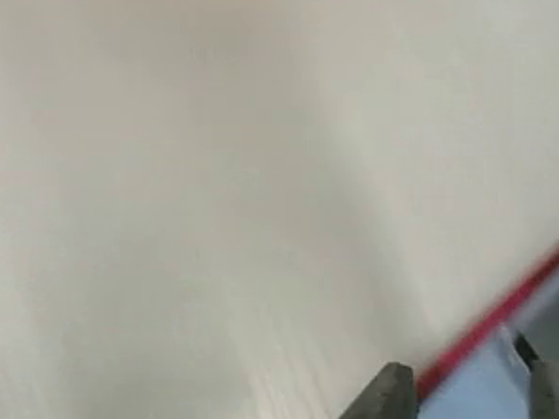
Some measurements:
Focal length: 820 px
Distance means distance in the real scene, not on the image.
Question: Find the distance between pixel (535, 27) and pixel (173, 340). Roughly is fine.
Answer: About 160 millimeters.

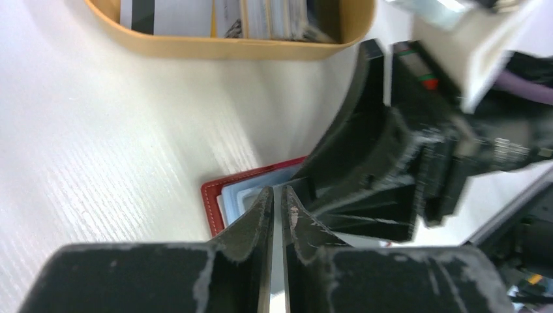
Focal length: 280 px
Question: Find the distance between pixel (261, 237) and pixel (157, 184). Roughly is fine.
Answer: About 136 millimeters.

